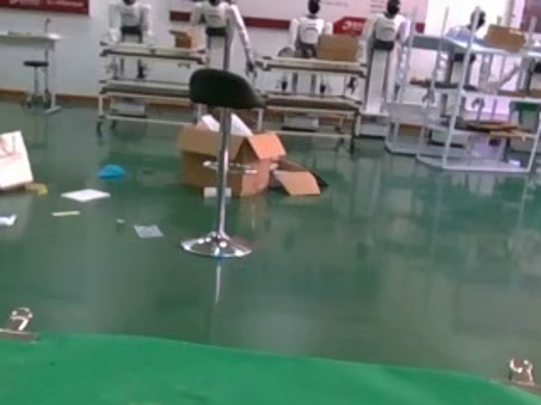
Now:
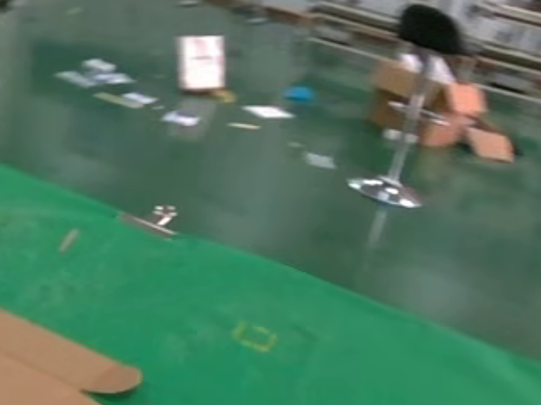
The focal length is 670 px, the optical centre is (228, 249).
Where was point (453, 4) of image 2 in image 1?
[231, 63]
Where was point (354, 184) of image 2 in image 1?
[186, 246]
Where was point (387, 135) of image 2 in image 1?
[204, 193]
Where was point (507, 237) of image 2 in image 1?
[335, 262]
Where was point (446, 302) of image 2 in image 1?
[299, 335]
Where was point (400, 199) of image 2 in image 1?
[232, 251]
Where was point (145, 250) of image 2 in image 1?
[11, 359]
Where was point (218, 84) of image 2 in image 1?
[29, 178]
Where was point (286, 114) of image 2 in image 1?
[103, 194]
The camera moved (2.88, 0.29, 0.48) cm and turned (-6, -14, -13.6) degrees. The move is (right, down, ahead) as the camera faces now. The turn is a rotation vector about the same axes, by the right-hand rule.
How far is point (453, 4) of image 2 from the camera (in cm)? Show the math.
Match in image 1: (231, 63)
Lens distortion: small
Without the rotation = (231, 63) rotated by (6, 14, 13.6) degrees = (457, 3)
Shift in x = 457 - 453 = 4 px, too small to triangulate
Depth ≈ 559.3 cm
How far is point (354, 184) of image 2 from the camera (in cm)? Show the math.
Match in image 1: (186, 246)
Lens distortion: small
Without the rotation = (186, 246) rotated by (6, 14, 13.6) degrees = (360, 185)
Shift in x = 360 - 354 = 6 px, too small to triangulate
Depth ≈ 346.6 cm
